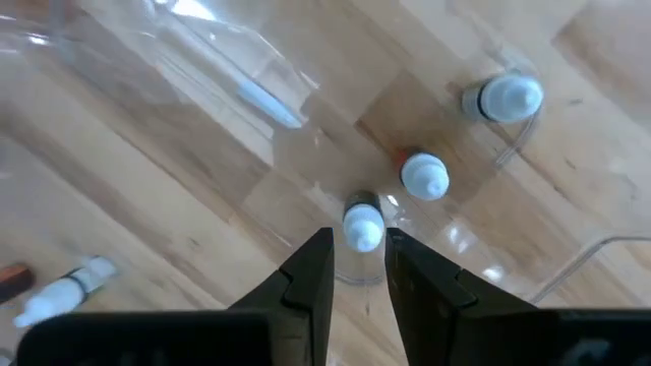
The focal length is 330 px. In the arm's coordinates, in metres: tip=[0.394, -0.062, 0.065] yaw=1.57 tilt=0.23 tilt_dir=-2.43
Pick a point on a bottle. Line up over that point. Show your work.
Bottle: at (362, 224)
Going straight down, the gripper lands at: (367, 208)
Error right in the picture ≈ -0.002 m
Error up in the picture ≈ -0.006 m
Picture right, in the arm's axes = (cos(yaw), sin(yaw)) = (cos(1.57), sin(1.57)) = (0.001, 1.000)
Picture up, in the arm's axes = (-sin(yaw), cos(yaw)) = (-1.000, 0.001)
Move = error right × picture right + error up × picture up = -0.002 × (0.001, 1.000) + (-0.006) × (-1.000, 0.001) = (0.006, -0.002) m
New position = tip + move = (0.394, -0.062) + (0.006, -0.002) = (0.400, -0.064) m
Distance to move = √(0.006² + (-0.002)²) = 0.006 m
Lined up before the move (within 0.02 m)? 0.006 < 0.02, so yes
